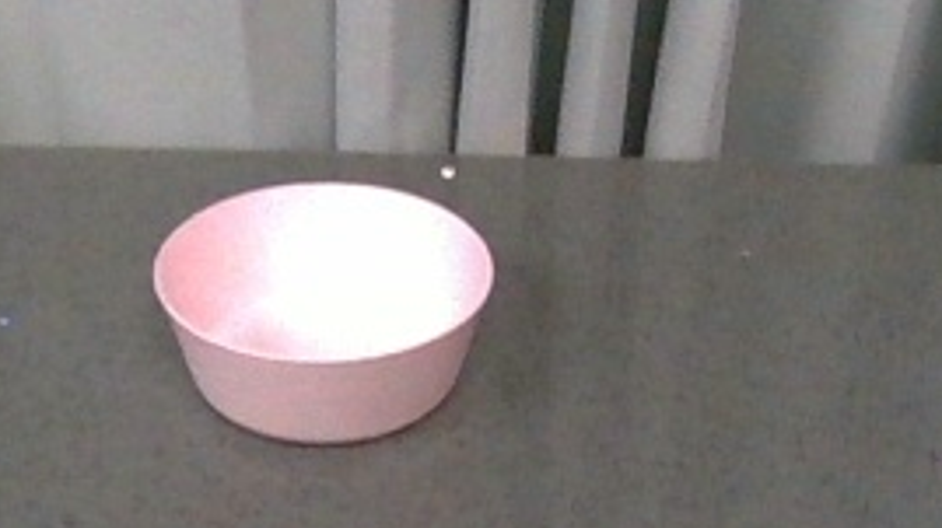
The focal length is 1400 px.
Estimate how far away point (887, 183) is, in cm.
66.6
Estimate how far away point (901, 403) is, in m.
0.512
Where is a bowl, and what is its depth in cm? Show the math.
Position in the image: (323, 302)
Endpoints: (169, 312), (478, 312)
Size in the image = 478 - 169 = 309 px
Actual size ≈ 11.1 cm
Depth = focal length × actual size / size in the image = 1400 × 11.1 / 309 = 50.3 cm
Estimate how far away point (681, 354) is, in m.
0.538
